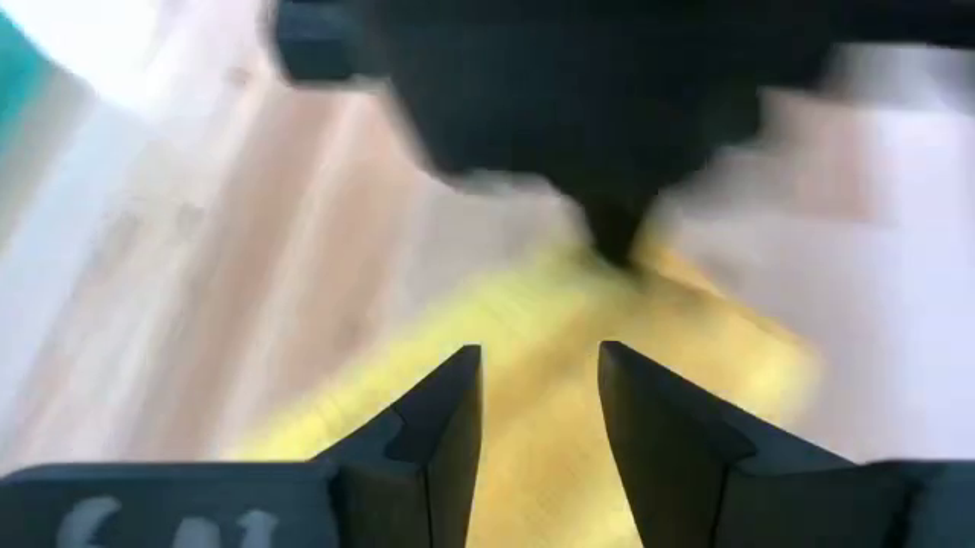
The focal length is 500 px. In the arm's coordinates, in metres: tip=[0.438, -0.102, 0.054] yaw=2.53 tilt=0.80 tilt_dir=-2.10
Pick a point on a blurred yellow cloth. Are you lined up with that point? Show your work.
Blurred yellow cloth: at (518, 350)
Where the gripper would land if lowered straight down: (537, 415)
Error right in the picture ≈ -0.006 m
Error up in the picture ≈ 0.023 m
Picture right, in the arm's axes = (cos(yaw), sin(yaw)) = (cos(2.53), sin(2.53)) = (-0.819, 0.574)
Picture up, in the arm's axes = (-sin(yaw), cos(yaw)) = (-0.574, -0.819)
Move = error right · picture right + error up · picture up = -0.006 · (-0.819, 0.574) + 0.023 · (-0.574, -0.819) = (-0.008, -0.022) m
Goal = tip + move = (0.438, -0.102) + (-0.008, -0.022) = (0.430, -0.124) m
Distance to move = √((-0.008)² + (-0.022)²) = 0.023 m
Lined up (within 0.02 m)? 0.023 ≥ 0.02, so no
